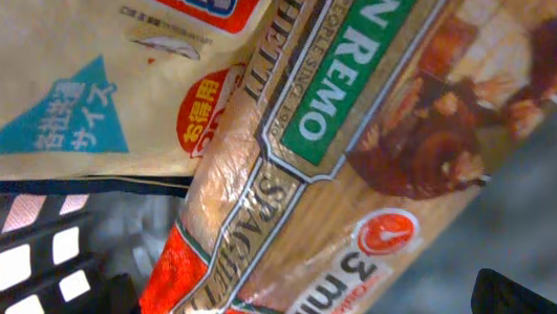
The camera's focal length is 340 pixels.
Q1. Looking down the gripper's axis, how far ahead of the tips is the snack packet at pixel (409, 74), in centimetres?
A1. 1.8

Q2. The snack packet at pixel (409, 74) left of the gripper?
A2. no

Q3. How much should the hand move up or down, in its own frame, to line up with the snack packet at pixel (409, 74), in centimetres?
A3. up 5.6

